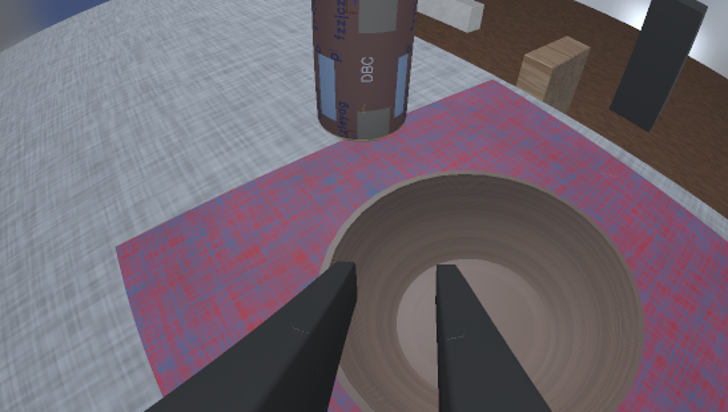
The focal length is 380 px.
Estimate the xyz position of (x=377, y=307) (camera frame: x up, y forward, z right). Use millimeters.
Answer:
(-46, 168, 5)

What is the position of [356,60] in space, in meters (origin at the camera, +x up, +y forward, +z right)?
(0.084, 0.210, -0.006)

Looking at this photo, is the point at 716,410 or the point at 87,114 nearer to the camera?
the point at 716,410

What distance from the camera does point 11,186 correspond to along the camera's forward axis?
23.2 centimetres

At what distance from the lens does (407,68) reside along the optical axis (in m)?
0.232

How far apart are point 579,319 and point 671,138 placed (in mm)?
2445

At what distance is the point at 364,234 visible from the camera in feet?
0.567

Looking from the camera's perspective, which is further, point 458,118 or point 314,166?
point 458,118

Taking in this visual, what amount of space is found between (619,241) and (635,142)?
2.090 meters

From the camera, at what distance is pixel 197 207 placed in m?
0.221

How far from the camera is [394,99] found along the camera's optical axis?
9.40 inches

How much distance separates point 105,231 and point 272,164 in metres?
0.122

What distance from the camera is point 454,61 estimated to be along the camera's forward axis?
0.346 m

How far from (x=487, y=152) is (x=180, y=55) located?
33.3 centimetres

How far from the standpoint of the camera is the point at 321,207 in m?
0.222

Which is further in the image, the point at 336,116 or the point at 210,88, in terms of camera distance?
the point at 210,88

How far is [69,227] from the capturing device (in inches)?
8.21
